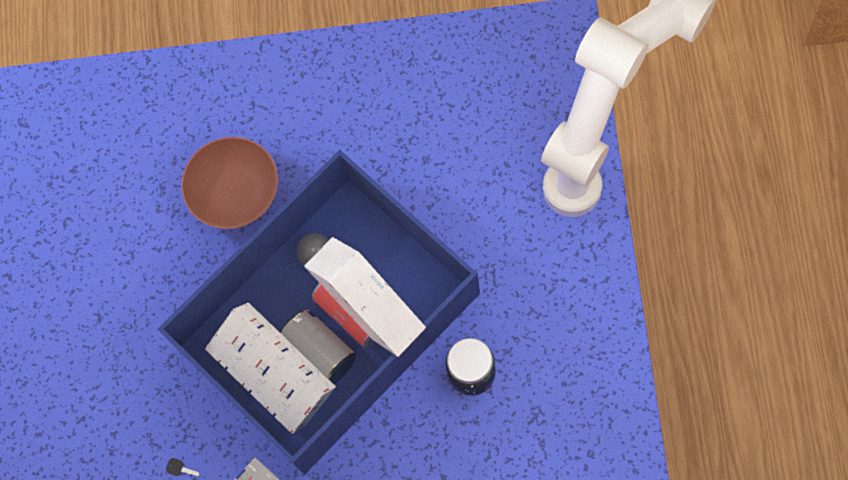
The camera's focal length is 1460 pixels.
Q: Estimate how far from the lens the bowl at (229,182) is. In centimetres, please. Roughly is fine.
A: 243 centimetres
Q: Is the jar at (470,366) less than 97 centimetres out from the lens? (yes/no)
A: no
Q: is the box at (365,296) closer than 460 centimetres to the camera
(yes/no)
A: yes
Q: Say how far pixel (292,366) is from pixel (221,375). In centimetres, please. Roughly is fine.
A: 17 centimetres
Q: What's the camera's distance to the key at (178,468)? In centimetres, please. Roughly is fine.
A: 229 centimetres
